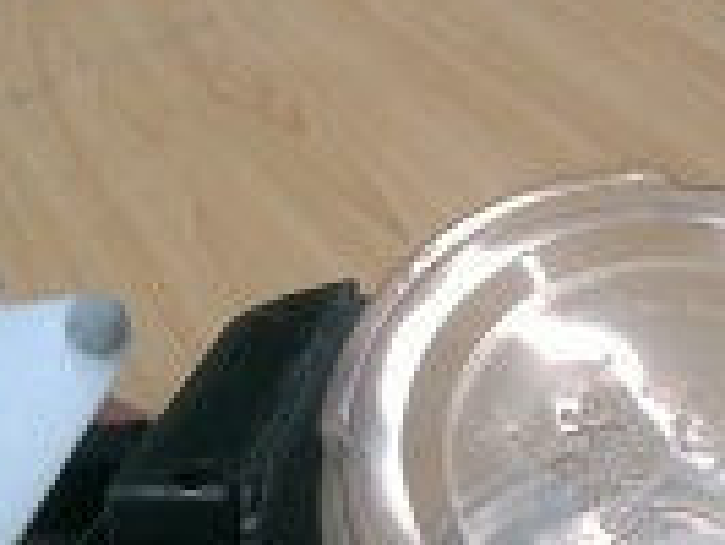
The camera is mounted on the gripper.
Is the point at (536,264) nearer than 2 in to the camera or not? Format: JSON
=> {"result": false}
How far away does the point at (482,275) sit from the point where this was shot, in inches? Format: JSON
=> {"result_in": 3.6}
Camera-to-point at (716,128) range, in inches? Format: JSON
=> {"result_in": 17.4}
From where this photo was taken, how far away is the point at (482,193), in inches? Format: JSON
=> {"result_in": 16.7}
Tell me if the point at (564,444) is nearer to the camera than 5 in. Format: JSON
=> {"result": true}
Check the photo: how much farther is the point at (215,13) than the point at (51,313), in inches? Format: JSON
=> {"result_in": 14.8}
Please give distance of the point at (51,313) from the point at (215,13). Use inches. Format: JSON
=> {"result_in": 15.5}
Roughly how far is the point at (716,128) from the point at (536,264) in the actual scene, in inches? Format: JSON
=> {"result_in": 14.8}
